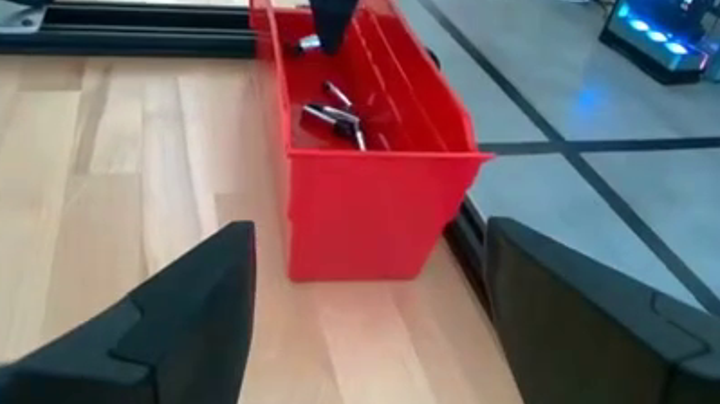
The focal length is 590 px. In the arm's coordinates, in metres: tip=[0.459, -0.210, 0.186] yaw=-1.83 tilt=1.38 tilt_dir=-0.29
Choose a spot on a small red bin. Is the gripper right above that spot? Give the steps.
Small red bin: at (374, 199)
Where the gripper would land: below the picture
Offset right in the picture ~ 0.034 m
Offset up in the picture ~ 0.160 m
Picture right, in the arm's axes = (cos(yaw), sin(yaw)) = (cos(-1.83), sin(-1.83)) = (-0.256, -0.967)
Picture up, in the arm's axes = (-sin(yaw), cos(yaw)) = (0.967, -0.256)
Move = offset right * picture right + offset up * picture up = 0.034 * (-0.256, -0.967) + 0.160 * (0.967, -0.256) = (0.146, -0.074) m
Target = tip + move = (0.459, -0.210) + (0.146, -0.074) = (0.605, -0.284) m
Distance to move = sqrt(0.146**2 + (-0.074)**2) = 0.164 m
Lined up (within 0.02 m)? 0.164 >= 0.02, so no
